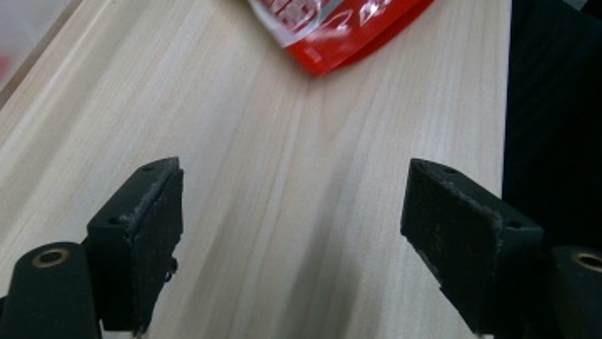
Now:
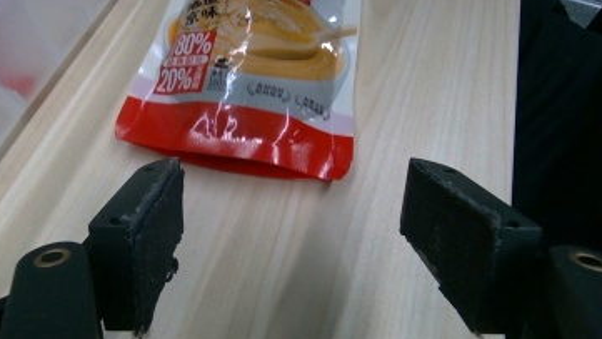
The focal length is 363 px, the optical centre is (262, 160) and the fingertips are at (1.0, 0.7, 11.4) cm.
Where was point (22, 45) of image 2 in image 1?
out of view
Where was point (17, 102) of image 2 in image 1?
out of view
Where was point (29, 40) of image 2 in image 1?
[0, 18]
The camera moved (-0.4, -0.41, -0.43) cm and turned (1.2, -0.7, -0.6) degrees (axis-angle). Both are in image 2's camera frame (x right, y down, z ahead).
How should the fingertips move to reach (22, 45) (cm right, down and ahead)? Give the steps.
Same point in image 1: out of view, so can't triangulate
Depth by eye ≈ 13.1 cm
Right of the camera = (x - centre x) × depth / focal length = (22 - 262) × 13.1 / 363 = -8.7 cm
Down from the camera = (y - centre y) × depth / focal length = (45 - 160) × 13.1 / 363 = -4.2 cm
Offset = (right, down, depth) - fingertips = (-8.7, -4.2, 13.1) - (1.0, 0.7, 11.4) = (-9.7, -4.9, 1.7) cm
Between the fingers? no
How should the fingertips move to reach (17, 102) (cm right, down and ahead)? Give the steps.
Same point in image 1: out of view, so can't triangulate
Depth by eye ≈ 14.1 cm
Right of the camera = (x - centre x) × depth / focal length = (17 - 262) × 14.1 / 363 = -9.5 cm
Down from the camera = (y - centre y) × depth / focal length = (102 - 160) × 14.1 / 363 = -2.3 cm
Offset = (right, down, depth) - fingertips = (-9.5, -2.3, 14.1) - (1.0, 0.7, 11.4) = (-10.5, -3.0, 2.7) cm
Between the fingers? no
